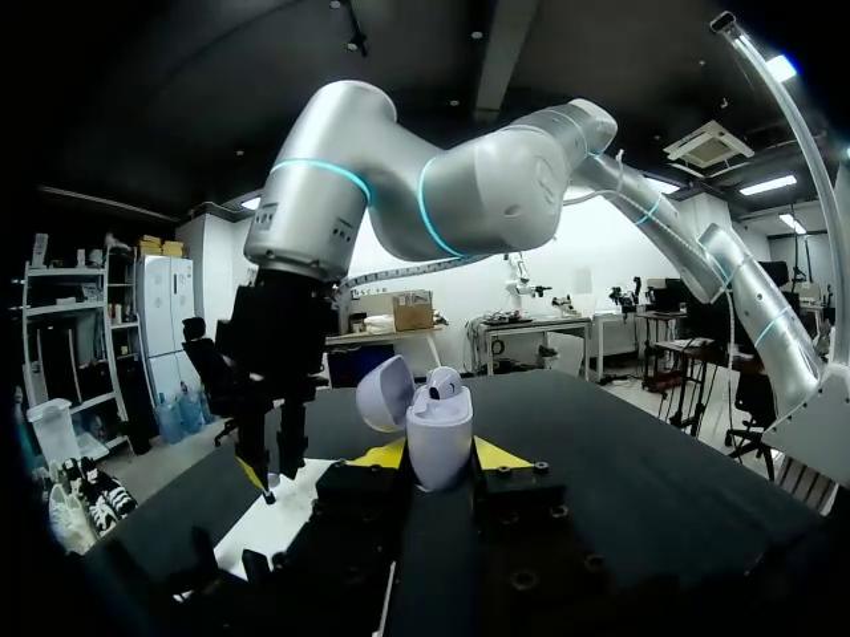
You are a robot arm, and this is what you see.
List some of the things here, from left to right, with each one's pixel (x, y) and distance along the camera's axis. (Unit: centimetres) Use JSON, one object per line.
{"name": "cardboard box", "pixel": [412, 309], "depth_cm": 244.1}
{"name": "white workbench", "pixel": [428, 335], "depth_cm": 256.9}
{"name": "white workbench", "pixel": [545, 327], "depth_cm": 220.3}

